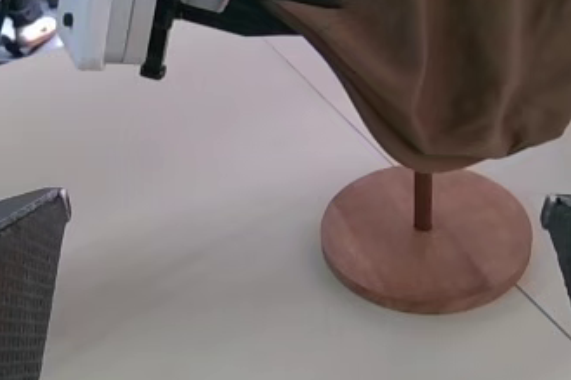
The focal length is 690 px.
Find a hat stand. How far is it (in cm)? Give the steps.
Pixel: (412, 255)
Endpoints: (321, 235), (530, 247)
Size in the image = √((530 − 321)² + (247 − 235)²) = 209 px
Physical size ≈ 13.5 cm
Depth = focal length × physical size / size in the image = 690 × 13.5 / 209 = 44.6 cm
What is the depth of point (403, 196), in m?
0.49
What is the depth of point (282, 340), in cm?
42.4
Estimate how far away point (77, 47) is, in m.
0.27
